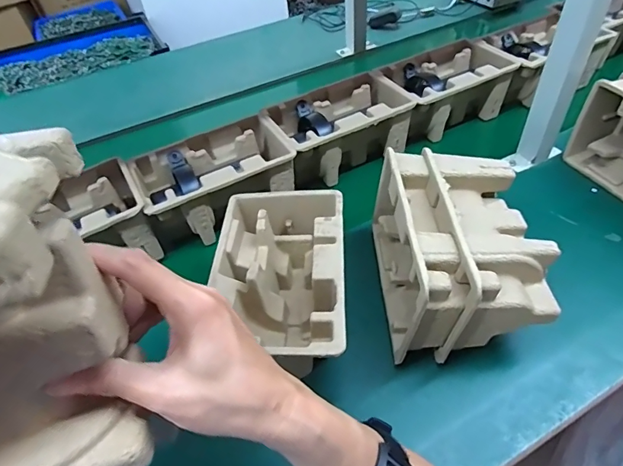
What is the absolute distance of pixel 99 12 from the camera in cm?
206.1

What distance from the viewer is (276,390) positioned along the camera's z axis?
0.232 metres

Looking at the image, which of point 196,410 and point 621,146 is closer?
point 196,410

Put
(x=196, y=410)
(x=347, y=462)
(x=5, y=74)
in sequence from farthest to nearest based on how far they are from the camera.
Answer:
(x=5, y=74), (x=347, y=462), (x=196, y=410)

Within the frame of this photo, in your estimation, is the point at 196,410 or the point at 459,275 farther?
the point at 459,275

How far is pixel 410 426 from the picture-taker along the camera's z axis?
0.437 meters

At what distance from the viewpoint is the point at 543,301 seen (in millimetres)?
424

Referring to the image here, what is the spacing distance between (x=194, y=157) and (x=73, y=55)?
1265 millimetres

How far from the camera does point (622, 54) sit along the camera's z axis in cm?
93.8

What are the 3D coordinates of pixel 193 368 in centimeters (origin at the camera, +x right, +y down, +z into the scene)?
(-6.2, 7.1, 21.9)

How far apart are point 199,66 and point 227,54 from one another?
0.082 meters

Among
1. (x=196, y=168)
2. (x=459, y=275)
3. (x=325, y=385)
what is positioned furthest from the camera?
(x=196, y=168)

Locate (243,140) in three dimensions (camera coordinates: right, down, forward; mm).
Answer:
(-107, -145, 650)

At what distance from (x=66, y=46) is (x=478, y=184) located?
1720mm

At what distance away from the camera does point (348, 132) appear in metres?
0.640

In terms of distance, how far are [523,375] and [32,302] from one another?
0.467 meters

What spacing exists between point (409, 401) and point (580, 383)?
0.185 meters

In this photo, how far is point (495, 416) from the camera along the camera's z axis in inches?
17.05

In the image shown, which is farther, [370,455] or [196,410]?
[370,455]

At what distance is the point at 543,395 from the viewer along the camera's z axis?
44.6cm

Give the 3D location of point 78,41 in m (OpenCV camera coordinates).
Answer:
(-0.902, -0.742, 1.612)

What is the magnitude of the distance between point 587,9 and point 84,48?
5.375 ft

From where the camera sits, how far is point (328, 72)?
1.036m
